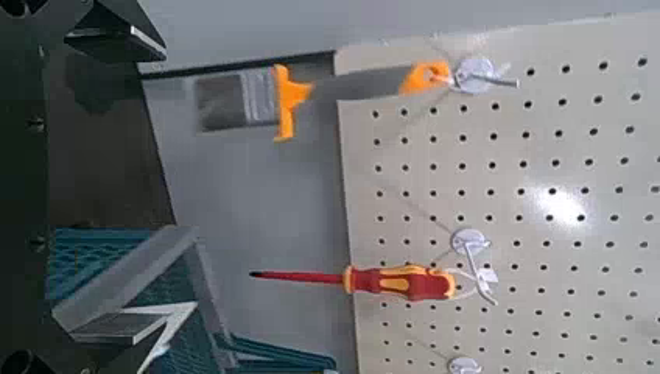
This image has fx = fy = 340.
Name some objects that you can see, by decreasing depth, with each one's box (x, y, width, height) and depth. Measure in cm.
- white hook: [451, 229, 47, 76]; 37.1 cm
- beige pegboard: [336, 12, 324, 362]; 33.0 cm
- white hook: [453, 58, 67, 37]; 31.5 cm
- red yellow screwdriver: [251, 265, 205, 36]; 30.4 cm

